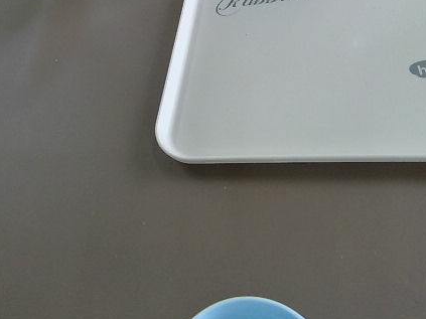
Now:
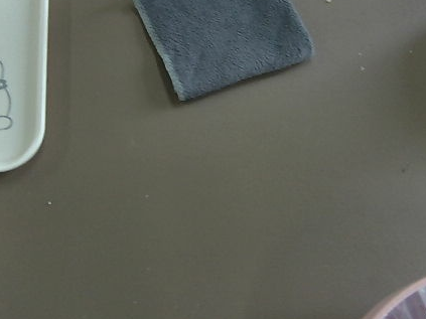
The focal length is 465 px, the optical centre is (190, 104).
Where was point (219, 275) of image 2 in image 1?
out of view
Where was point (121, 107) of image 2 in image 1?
out of view
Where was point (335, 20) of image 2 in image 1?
out of view
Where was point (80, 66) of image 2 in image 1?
out of view
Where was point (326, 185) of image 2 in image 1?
out of view
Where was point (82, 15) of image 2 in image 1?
out of view
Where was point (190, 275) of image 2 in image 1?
out of view
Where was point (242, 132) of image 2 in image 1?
out of view
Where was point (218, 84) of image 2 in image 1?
out of view
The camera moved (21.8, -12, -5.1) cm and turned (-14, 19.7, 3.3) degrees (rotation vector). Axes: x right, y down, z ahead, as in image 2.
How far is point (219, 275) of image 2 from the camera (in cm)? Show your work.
Same point in image 1: out of view, so can't triangulate
Depth ≈ 35.6 cm
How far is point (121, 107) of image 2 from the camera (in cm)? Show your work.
Same point in image 1: out of view, so can't triangulate
Depth ≈ 40.4 cm
